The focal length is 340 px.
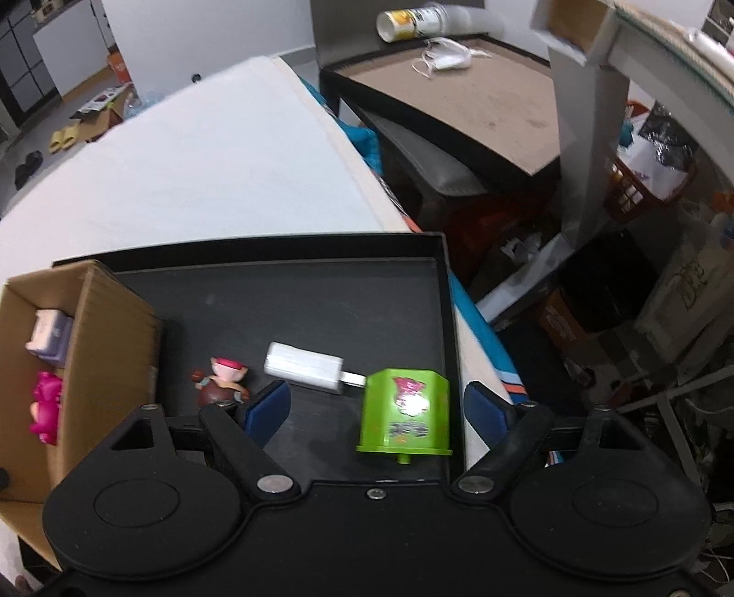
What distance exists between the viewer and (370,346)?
0.802 ft

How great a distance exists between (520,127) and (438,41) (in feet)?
0.854

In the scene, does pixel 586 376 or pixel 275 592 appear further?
pixel 586 376

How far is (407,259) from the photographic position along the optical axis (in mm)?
271

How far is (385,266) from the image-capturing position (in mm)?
269

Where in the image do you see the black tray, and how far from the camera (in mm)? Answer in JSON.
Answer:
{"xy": [321, 294], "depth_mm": 260}

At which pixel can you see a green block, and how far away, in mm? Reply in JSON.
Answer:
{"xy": [404, 416], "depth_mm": 181}

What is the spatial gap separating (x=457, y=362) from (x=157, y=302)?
0.251 metres

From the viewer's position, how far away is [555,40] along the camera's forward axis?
114 millimetres

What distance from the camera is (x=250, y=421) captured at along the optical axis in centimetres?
9.5

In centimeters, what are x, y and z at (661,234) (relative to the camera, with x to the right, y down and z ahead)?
(51.8, -12.9, 45.3)

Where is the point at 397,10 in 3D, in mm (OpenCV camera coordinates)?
(40, -564, 473)

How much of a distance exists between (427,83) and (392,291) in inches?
14.89

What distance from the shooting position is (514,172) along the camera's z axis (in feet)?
0.977

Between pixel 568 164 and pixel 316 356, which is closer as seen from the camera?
pixel 316 356

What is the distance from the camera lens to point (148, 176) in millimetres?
332

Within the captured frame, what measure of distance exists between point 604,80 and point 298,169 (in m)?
0.283

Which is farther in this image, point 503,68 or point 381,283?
point 503,68

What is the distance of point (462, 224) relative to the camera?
485 mm
